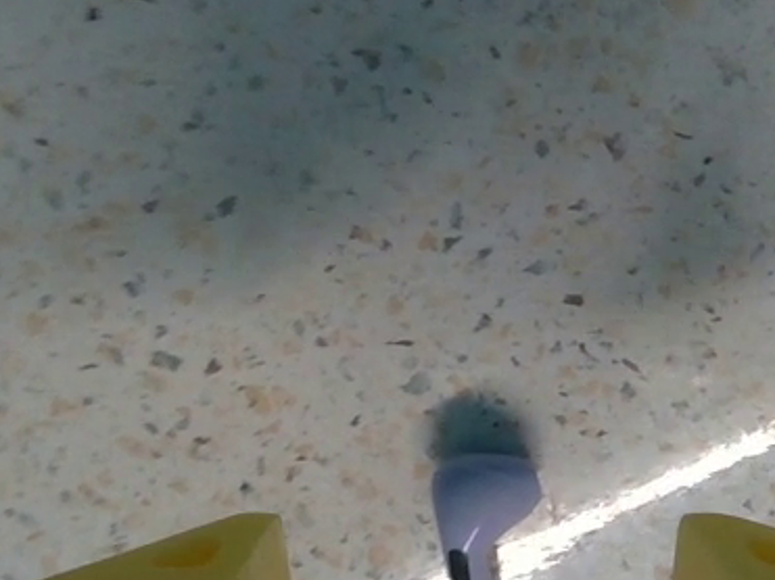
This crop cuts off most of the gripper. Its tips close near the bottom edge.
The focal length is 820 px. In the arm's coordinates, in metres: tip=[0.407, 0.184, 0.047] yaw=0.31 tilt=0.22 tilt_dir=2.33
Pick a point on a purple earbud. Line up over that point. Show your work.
Purple earbud: pixel (479, 512)
Spot straight below the gripper: (501, 418)
Error right in the picture: about -0.002 m
Error up in the picture: about -0.010 m
Picture right, in the arm's axes = (cos(yaw), sin(yaw)) = (cos(0.31), sin(0.31)) = (0.952, 0.305)
Picture up, in the arm's axes = (-sin(yaw), cos(yaw)) = (-0.305, 0.952)
Move = error right * picture right + error up * picture up = -0.002 * (0.952, 0.305) + (-0.010) * (-0.305, 0.952) = (0.001, -0.010) m
New position = tip + move = (0.407, 0.184) + (0.001, -0.010) = (0.408, 0.174) m
Length of the move = sqrt(0.001^2 + (-0.010)^2) = 0.010 m
Lined up before the move (within 0.02 m)? 0.010 < 0.02, so yes
